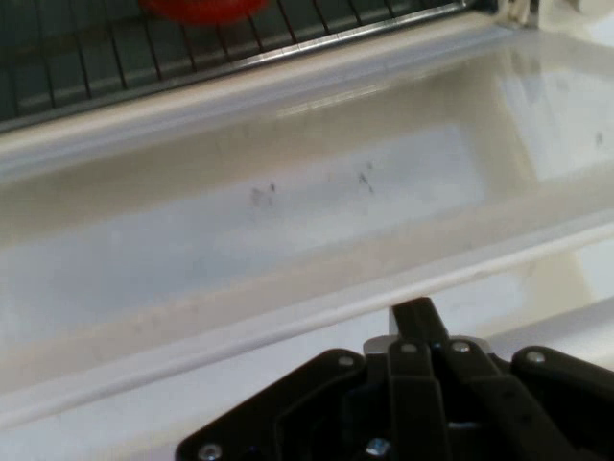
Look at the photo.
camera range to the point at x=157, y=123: 353 mm
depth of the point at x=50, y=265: 388 mm
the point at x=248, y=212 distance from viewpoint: 402 mm
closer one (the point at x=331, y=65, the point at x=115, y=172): The point at x=331, y=65
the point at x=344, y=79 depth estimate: 369 mm
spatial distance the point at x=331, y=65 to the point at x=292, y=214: 103 mm
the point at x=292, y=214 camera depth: 399 mm
